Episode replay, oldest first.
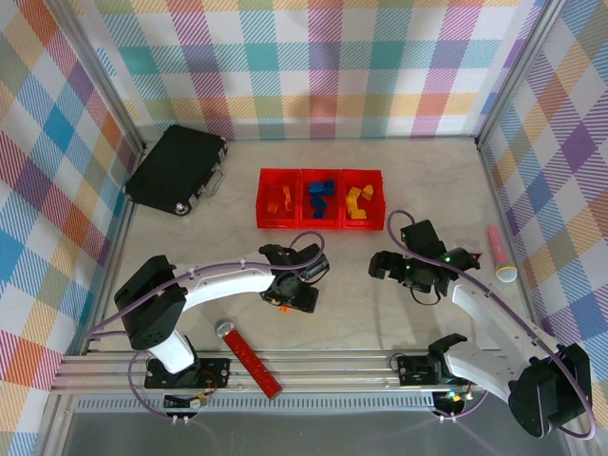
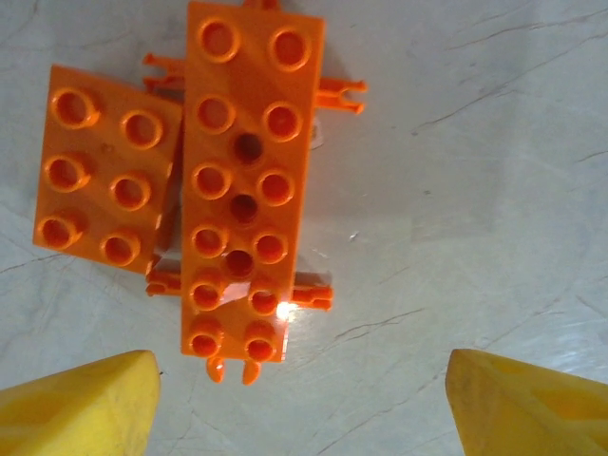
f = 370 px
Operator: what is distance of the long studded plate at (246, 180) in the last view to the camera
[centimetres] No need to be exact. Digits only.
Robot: 9
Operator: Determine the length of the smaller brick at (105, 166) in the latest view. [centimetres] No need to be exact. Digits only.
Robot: 5
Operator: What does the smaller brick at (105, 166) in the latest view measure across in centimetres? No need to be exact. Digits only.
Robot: 3
